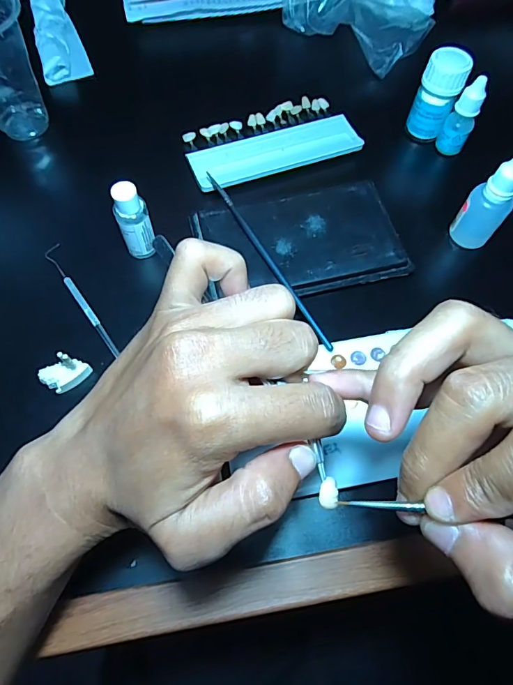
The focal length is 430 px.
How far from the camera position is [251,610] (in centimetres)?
23.3

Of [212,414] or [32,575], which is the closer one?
[212,414]

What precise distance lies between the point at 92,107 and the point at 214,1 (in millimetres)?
172

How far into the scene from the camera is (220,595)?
9.24 inches

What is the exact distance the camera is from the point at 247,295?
177 mm

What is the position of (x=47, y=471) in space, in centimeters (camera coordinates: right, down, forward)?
(-8.8, 5.4, 18.0)

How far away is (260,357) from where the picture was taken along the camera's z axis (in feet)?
0.538

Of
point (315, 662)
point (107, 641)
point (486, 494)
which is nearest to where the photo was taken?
point (486, 494)

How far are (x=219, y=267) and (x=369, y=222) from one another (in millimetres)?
193

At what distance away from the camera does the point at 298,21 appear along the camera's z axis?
1.443 ft

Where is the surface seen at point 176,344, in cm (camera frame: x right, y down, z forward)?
(-2.9, 0.1, 15.4)

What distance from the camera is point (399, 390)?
140 millimetres

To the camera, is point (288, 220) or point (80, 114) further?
point (80, 114)

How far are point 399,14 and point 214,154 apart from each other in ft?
0.840

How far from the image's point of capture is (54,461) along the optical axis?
0.181 meters

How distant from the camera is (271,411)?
5.85 inches

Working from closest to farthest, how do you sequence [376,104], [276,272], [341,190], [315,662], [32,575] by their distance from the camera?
[32,575]
[276,272]
[341,190]
[315,662]
[376,104]

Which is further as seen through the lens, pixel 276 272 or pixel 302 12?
pixel 302 12

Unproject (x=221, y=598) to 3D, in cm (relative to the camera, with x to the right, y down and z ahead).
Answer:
(-1.9, 14.0, 23.4)

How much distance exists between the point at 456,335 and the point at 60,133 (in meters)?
0.436

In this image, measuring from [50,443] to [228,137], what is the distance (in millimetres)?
311

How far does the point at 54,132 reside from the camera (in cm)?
42.0

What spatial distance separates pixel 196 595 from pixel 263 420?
146 mm
